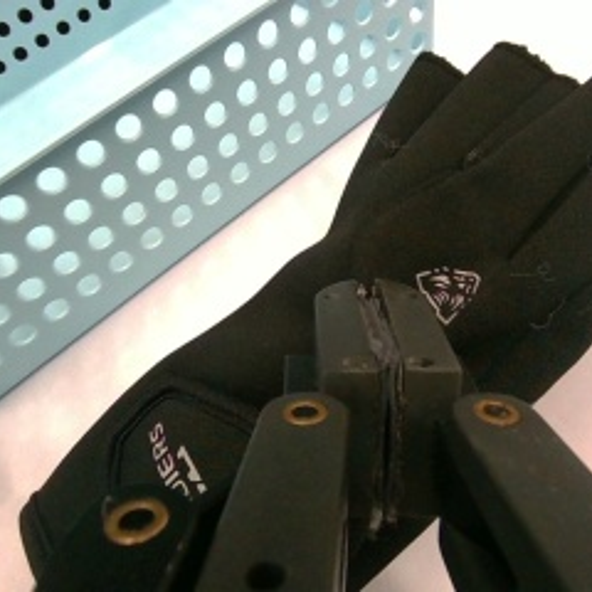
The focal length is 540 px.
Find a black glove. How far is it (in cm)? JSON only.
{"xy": [534, 186], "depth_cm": 11.0}
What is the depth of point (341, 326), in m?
0.090
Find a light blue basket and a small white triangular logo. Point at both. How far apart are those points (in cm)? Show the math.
Light blue basket: pixel (159, 92), depth ≈ 17.5 cm
Small white triangular logo: pixel (442, 289), depth ≈ 11.5 cm
Gap across the image ≈ 10.3 cm
Depth gap = 17.5 - 11.5 = 6.0 cm
Straight-line distance = √(gap across the image² + depth gap²) = √(10.3² + 6.0²) = 11.9 cm
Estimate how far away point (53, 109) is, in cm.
31.8
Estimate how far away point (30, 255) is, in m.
0.182
